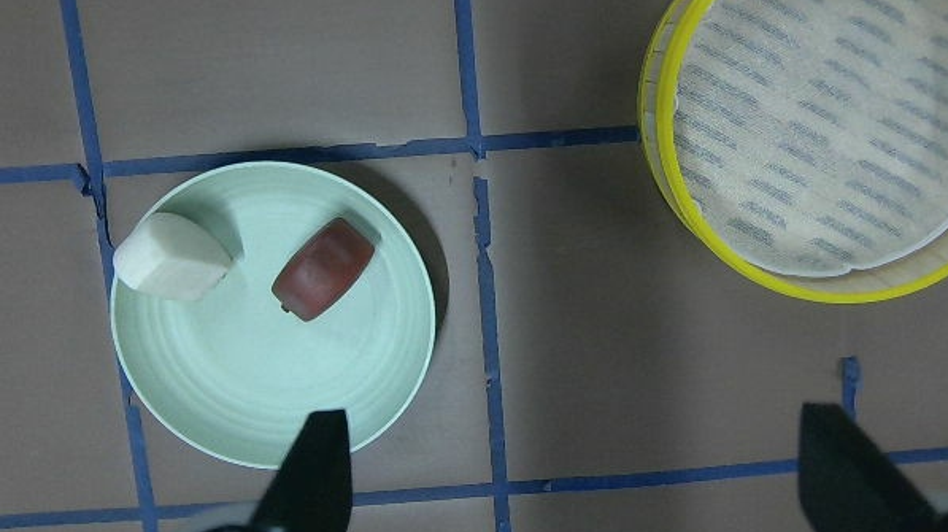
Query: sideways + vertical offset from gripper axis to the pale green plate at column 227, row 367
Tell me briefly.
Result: Move the gripper 0.201m left and 0.112m down.
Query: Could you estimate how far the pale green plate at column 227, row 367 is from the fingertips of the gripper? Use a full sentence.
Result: Measured from the fingertips, the pale green plate at column 227, row 367 is 0.385m away.
